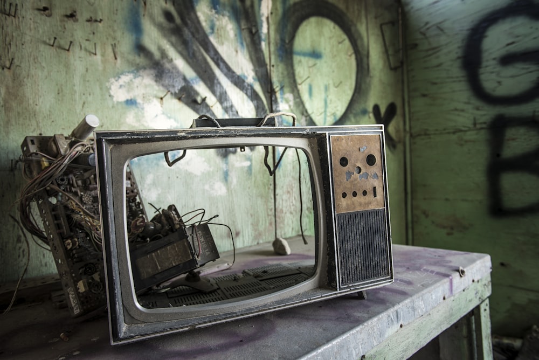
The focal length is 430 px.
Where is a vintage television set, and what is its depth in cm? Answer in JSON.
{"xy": [193, 244], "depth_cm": 96.1}
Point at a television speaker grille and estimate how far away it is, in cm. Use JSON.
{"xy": [363, 247], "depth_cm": 96.6}
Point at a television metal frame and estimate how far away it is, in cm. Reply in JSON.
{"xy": [215, 138], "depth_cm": 85.3}
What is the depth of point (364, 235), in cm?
96.7
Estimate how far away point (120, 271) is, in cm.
79.5
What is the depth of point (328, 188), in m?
0.936
